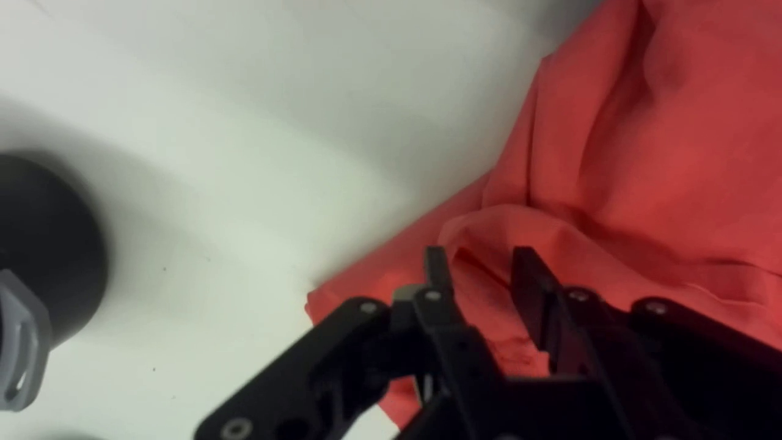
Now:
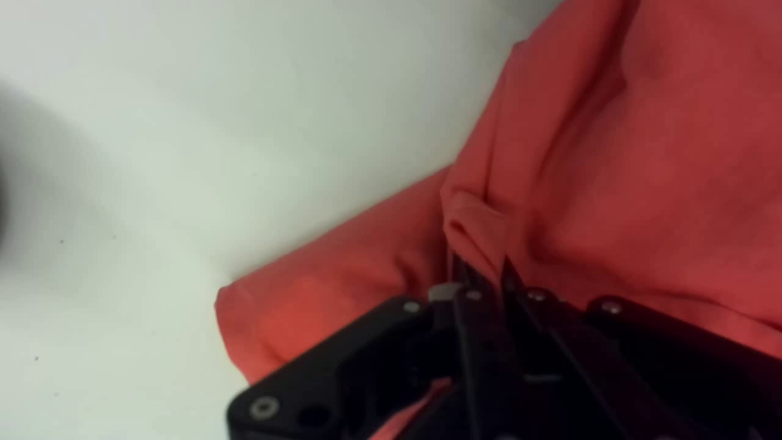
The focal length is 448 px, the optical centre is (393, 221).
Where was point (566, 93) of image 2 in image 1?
[598, 104]
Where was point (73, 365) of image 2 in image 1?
[184, 372]
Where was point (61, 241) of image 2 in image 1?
[163, 268]
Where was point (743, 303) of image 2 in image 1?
[758, 262]
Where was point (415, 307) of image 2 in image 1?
on the gripper
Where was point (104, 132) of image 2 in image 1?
[191, 171]
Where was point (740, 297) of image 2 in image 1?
[756, 258]
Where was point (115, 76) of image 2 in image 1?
[196, 122]
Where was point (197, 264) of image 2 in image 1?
[282, 276]
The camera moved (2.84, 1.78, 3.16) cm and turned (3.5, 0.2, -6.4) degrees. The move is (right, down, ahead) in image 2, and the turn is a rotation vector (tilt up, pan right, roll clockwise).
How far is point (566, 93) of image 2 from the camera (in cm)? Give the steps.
Same point in image 1: (598, 104)
Lens distortion: small
Without the rotation = (598, 104) rotated by (-3.5, -0.2, 6.4) degrees = (604, 156)
Shift in y = 156 - 93 = 63 px
Pixels from centre = 156 - 221 = -65 px
Depth = (focal length · move down - pixels from centre · move ahead) / shift = (448 · 1.78 - (-65) · 3.16) / 63 = (797.44 - (-205.4)) / 63 = 1002.84 / 63 = 15.9 cm
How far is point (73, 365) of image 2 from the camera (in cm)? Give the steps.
Same point in image 1: (184, 372)
Lens distortion: small
Without the rotation = (184, 372) rotated by (-3.5, -0.2, 6.4) degrees = (160, 378)
Shift in x = 160 - 73 = 87 px
Pixels from centre = 160 - 393 = -233 px
Depth = (focal length · move right - pixels from centre · move ahead) / shift = (448 · 2.84 - (-233) · 3.16) / 87 = (1272.32 - (-736.28)) / 87 = 2008.6 / 87 = 23.1 cm
